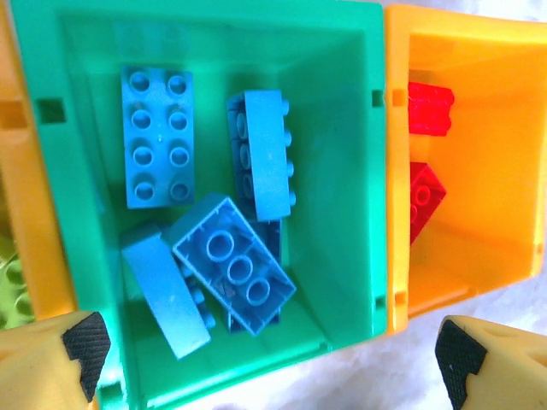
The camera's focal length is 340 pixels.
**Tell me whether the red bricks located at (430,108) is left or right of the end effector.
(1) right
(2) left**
1

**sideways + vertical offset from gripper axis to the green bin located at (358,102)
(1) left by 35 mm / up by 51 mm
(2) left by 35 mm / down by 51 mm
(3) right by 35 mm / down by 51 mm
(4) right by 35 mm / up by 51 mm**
4

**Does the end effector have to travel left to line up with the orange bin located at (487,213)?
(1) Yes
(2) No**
2

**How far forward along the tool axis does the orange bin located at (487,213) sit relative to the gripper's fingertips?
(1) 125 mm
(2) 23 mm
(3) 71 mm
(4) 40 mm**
1

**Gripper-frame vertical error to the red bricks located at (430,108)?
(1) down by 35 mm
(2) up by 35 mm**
2

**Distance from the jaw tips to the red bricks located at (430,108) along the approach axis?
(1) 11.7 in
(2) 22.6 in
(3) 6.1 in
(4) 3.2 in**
3

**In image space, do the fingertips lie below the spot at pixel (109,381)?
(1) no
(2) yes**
1

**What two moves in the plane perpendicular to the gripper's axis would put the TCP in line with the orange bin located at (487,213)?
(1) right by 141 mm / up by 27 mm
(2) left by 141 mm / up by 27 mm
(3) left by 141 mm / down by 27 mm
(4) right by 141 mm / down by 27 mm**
4

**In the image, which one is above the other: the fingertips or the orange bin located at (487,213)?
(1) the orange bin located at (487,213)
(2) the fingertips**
1

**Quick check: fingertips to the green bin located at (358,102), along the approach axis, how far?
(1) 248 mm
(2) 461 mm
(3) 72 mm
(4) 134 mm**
3

